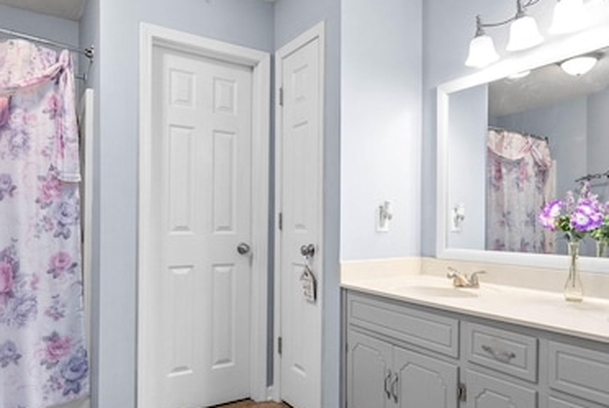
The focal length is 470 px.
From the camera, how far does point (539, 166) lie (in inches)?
79.9

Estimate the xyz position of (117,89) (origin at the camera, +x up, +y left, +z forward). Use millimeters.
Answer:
(577, 935, 2472)

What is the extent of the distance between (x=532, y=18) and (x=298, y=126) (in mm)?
1282

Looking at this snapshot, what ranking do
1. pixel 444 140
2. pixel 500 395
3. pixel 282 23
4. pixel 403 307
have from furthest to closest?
pixel 282 23 > pixel 444 140 > pixel 403 307 > pixel 500 395

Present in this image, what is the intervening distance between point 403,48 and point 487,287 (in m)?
1.36

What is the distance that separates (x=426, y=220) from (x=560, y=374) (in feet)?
4.29

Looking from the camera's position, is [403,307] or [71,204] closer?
[403,307]

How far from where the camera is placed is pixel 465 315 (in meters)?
1.61

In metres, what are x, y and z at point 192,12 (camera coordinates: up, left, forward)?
(1.07, 0.61, 2.70)

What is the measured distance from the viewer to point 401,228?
2.50 metres

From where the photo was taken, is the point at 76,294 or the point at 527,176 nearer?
the point at 527,176

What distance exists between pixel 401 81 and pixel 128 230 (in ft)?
5.40

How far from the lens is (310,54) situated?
256 centimetres

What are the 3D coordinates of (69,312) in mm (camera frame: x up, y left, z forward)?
(-573, 1222, 2565)

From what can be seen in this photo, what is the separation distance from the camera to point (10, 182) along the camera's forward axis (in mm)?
2446

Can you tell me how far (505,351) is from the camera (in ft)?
4.79

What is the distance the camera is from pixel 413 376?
1.83 metres

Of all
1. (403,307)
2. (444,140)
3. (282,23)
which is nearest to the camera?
(403,307)

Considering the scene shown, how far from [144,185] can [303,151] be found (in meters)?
0.85

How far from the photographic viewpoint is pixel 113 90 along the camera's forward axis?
2.46 meters

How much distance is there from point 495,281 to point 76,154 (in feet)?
7.27

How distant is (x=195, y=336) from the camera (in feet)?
9.01
